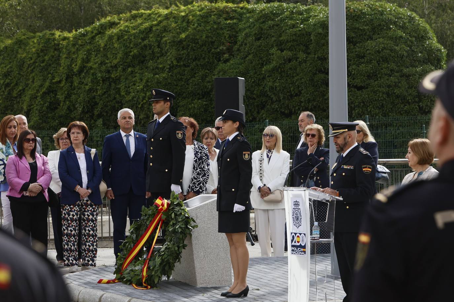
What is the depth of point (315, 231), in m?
13.57
